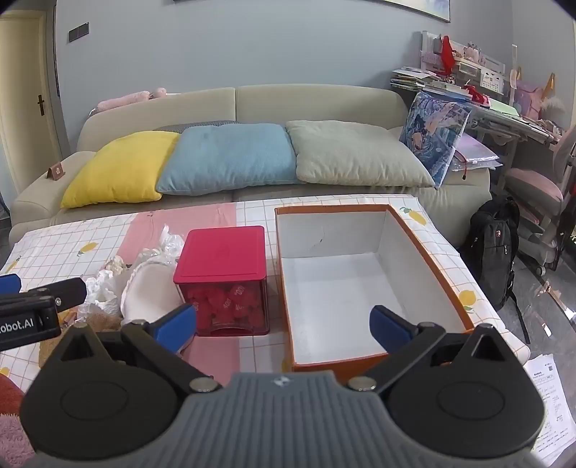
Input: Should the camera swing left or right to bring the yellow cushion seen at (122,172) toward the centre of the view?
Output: left
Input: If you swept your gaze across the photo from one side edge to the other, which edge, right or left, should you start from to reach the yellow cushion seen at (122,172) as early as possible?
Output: left
